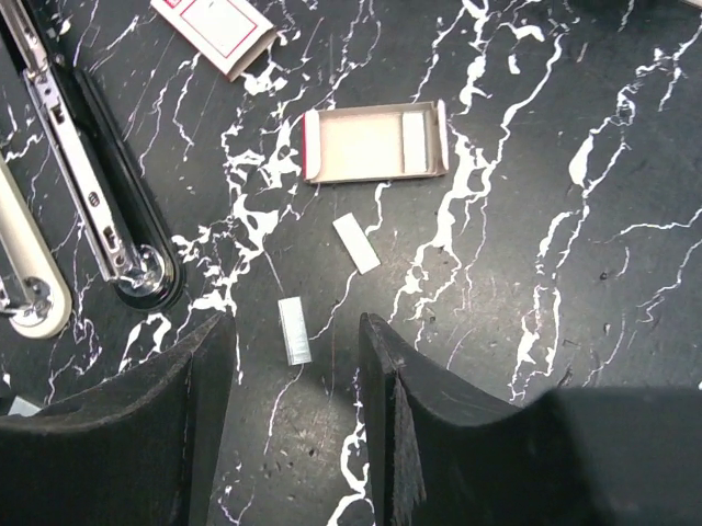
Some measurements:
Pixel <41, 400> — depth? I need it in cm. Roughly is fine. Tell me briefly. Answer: Pixel <41, 400> lies at roughly 26 cm from the camera.
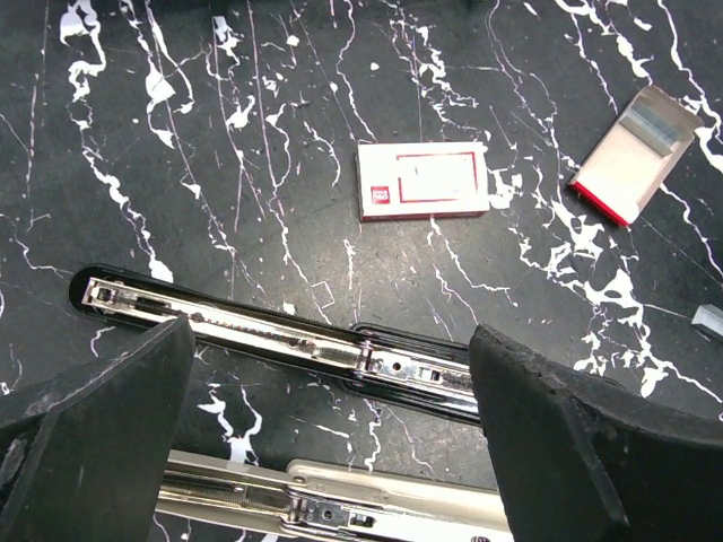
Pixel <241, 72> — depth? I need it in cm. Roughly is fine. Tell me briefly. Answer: Pixel <241, 72> lies at roughly 27 cm from the camera.
